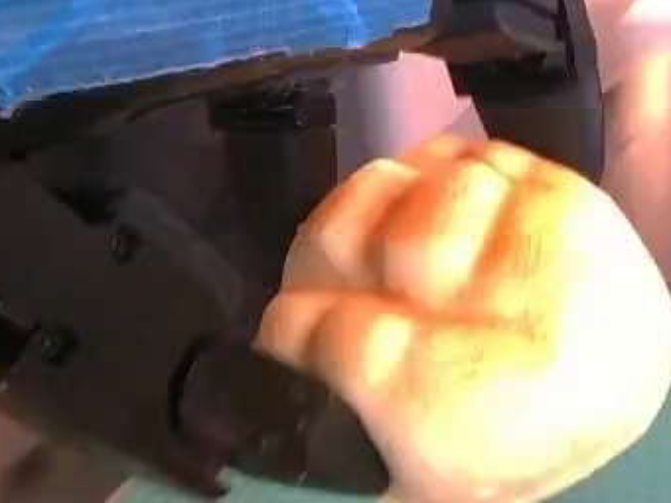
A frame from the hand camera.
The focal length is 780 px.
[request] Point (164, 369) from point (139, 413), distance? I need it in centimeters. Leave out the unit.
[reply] 0.6
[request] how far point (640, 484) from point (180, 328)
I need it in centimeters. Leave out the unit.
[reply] 29.2
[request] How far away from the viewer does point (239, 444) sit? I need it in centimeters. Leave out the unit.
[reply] 10.9
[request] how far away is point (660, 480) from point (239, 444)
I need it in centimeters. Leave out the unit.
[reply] 28.2
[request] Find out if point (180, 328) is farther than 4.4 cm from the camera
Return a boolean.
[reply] true
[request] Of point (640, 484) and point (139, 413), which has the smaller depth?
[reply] point (139, 413)
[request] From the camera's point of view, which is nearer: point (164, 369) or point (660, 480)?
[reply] point (164, 369)
